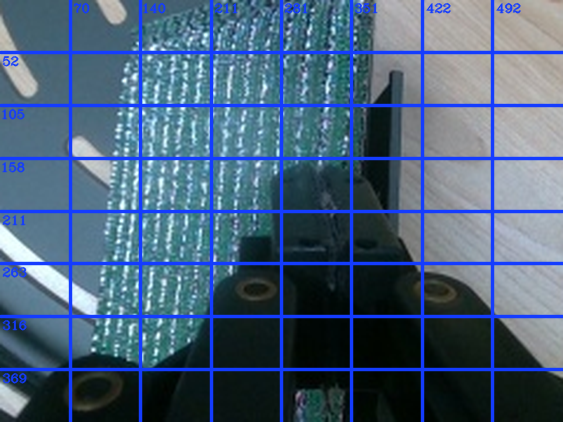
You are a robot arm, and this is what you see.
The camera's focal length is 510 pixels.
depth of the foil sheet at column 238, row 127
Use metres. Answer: 0.142 m
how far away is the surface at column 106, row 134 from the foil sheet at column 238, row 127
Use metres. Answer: 0.058 m
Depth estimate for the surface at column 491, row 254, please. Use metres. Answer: 0.177 m
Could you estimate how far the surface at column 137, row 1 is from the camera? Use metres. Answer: 0.177 m
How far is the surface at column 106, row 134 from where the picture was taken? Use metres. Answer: 0.174 m
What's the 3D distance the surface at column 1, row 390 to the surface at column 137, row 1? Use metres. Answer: 0.141 m
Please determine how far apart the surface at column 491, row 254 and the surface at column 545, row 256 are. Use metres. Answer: 0.019 m
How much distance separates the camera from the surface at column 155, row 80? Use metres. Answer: 0.166 m
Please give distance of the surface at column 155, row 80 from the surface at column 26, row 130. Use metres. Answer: 0.050 m
